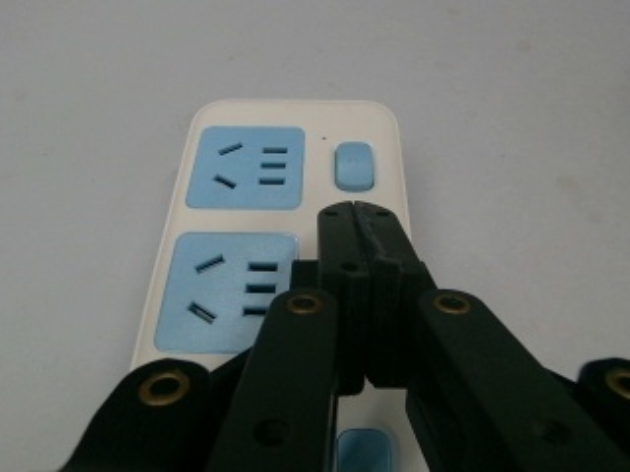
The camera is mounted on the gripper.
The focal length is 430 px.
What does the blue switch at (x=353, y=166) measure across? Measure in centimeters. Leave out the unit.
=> 1.1
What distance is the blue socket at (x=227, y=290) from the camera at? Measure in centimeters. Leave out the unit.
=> 11.0
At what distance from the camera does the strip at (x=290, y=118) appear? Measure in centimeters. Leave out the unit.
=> 14.3
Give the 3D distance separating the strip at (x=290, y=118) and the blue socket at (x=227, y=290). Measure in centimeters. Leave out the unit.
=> 6.4
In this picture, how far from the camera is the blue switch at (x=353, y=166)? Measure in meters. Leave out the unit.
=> 0.129
